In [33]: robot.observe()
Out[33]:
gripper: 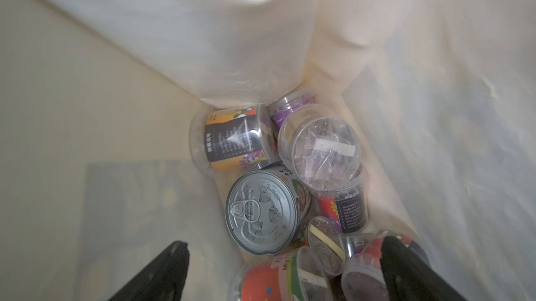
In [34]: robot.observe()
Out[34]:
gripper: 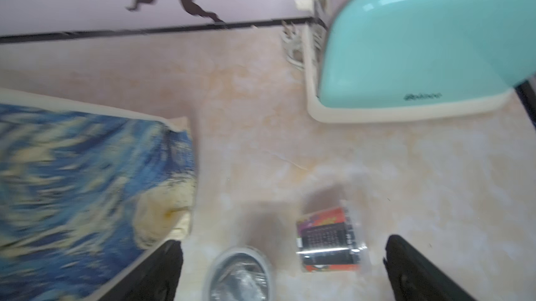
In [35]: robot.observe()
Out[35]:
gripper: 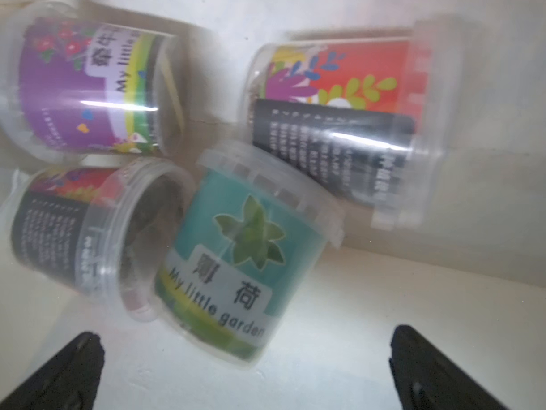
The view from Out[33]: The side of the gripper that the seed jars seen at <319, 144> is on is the right.
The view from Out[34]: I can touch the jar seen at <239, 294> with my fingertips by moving 44 mm left, 130 mm down and 52 mm forward.
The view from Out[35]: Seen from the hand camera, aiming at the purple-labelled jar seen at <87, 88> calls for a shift up.
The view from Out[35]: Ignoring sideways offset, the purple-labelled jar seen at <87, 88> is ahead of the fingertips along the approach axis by 70 mm.
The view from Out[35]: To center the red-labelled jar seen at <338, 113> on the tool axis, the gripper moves 32 mm right and 59 mm up.
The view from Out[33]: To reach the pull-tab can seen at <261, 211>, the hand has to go left.
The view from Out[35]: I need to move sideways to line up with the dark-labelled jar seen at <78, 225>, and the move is 72 mm left.
